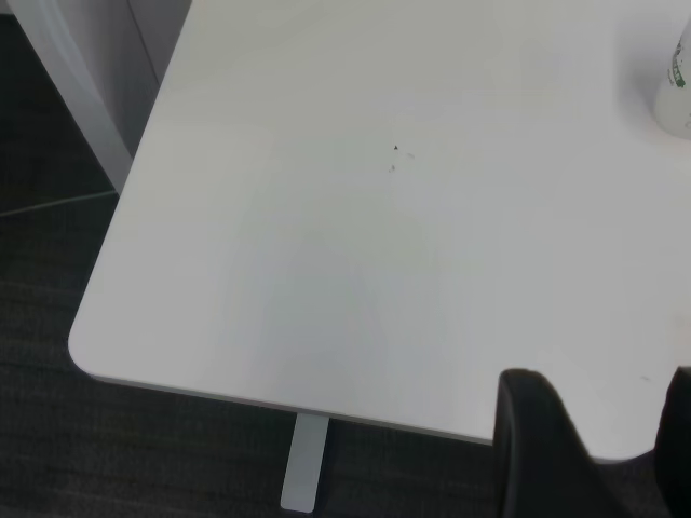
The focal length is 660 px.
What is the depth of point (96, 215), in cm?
165.0
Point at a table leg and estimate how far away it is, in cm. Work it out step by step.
Position in the image: (300, 480)
Opposite edges: (288, 460), (320, 465)
Size in pixels = sqrt((320 - 288)^2 + (465 - 460)^2) = 32 px
True size ≈ 6.6 cm
Distance = focal length * true size / size in pixels = 660 * 6.6 / 32 = 136.1 cm
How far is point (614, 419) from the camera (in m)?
0.471
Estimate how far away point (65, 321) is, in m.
1.527
